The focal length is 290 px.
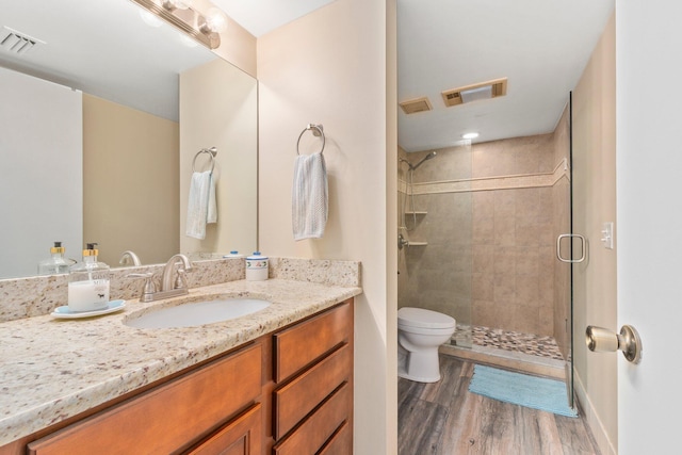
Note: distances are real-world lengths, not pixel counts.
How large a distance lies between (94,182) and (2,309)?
1.49 ft

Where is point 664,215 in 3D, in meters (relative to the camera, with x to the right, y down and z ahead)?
(0.44, -0.02, 0.40)

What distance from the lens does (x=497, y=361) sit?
249 centimetres

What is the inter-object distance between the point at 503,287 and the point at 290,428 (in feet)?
9.84

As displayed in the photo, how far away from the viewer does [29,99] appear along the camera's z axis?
888mm

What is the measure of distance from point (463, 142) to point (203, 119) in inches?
98.4

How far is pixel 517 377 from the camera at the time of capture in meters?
2.27

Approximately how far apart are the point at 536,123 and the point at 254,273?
9.41ft

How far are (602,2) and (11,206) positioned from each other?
7.93 feet

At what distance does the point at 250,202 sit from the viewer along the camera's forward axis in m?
1.63

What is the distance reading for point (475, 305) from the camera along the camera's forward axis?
3.32 m

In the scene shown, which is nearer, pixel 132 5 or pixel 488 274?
pixel 132 5

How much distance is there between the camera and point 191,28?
1.34 m

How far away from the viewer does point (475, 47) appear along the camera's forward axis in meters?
1.65

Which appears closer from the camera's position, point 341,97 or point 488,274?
point 341,97

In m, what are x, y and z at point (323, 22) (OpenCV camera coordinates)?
(-0.09, -1.02, 1.44)

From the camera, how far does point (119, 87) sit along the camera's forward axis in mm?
1132

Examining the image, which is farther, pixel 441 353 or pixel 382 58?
pixel 441 353

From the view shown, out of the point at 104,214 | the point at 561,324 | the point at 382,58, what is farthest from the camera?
the point at 561,324

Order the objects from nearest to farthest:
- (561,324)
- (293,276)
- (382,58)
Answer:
(382,58), (293,276), (561,324)

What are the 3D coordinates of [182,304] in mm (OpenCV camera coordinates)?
(-597, 289, 1091)

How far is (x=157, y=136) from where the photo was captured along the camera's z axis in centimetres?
124

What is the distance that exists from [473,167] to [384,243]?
8.57 feet
